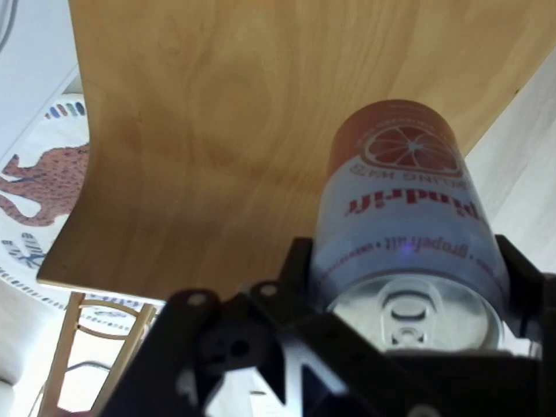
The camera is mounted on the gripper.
Question: What distance is pixel <336, 303> from the camera at? Answer in a sentence.
Answer: The z-distance from the camera to pixel <336, 303> is 0.127 meters.

Question: In terms of distance to the camera, which is greater: the round white mat at pixel <5, 229> or pixel <216, 270>? Answer in a sentence.
Answer: Between pixel <216, 270> and the round white mat at pixel <5, 229>, the one that lies farther from the camera is the round white mat at pixel <5, 229>.

Question: Checking: how far is the cylindrical soda can at pixel <398, 200> from my camera right now? Answer in a sentence.
Answer: The photo places the cylindrical soda can at pixel <398, 200> at a depth of 0.132 meters.

Question: How do pixel <197, 249> and pixel <240, 354> compare, which is closer to the camera? Answer in a sentence.
Answer: For pixel <197, 249> versus pixel <240, 354>, closer to the camera is pixel <240, 354>.

Question: How far into the scene is pixel <153, 79>, counting from the camera? Answer in a sentence.
Answer: Pixel <153, 79> is at a depth of 0.371 meters.

Question: Less than 0.07 meters between the lens and pixel <171, 337>?
Answer: No.

Question: Next, the distance between the cylindrical soda can at pixel <398, 200> and the round white mat at pixel <5, 229>. Answer in a sentence.
Answer: Between the cylindrical soda can at pixel <398, 200> and the round white mat at pixel <5, 229>, the distance is 1.521 meters.

